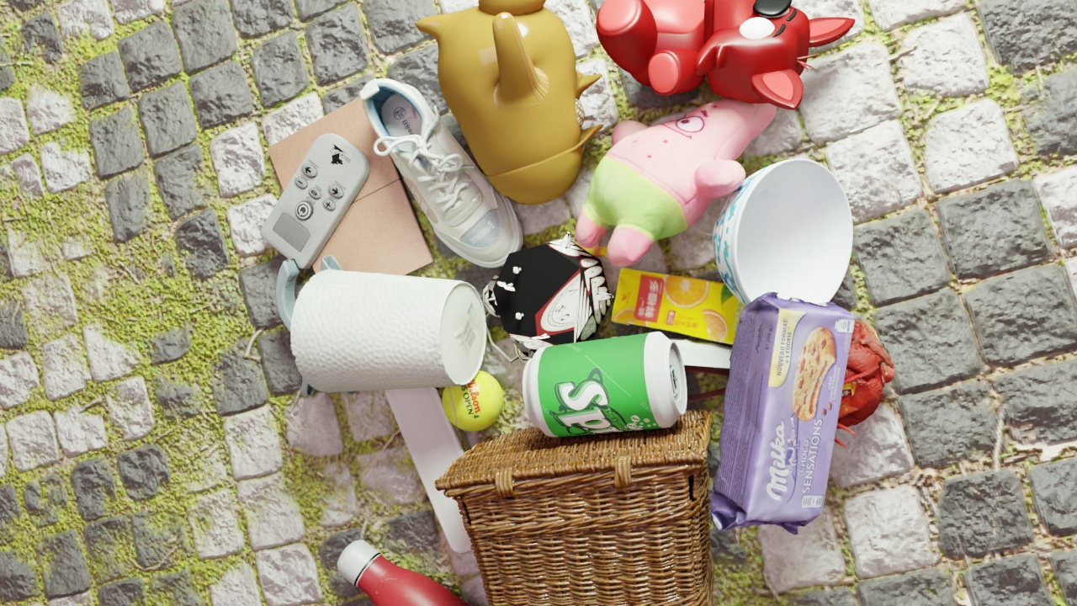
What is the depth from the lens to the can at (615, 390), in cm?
72.5
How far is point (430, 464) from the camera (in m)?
0.839
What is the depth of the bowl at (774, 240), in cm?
70.9
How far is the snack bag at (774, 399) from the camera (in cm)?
65.1
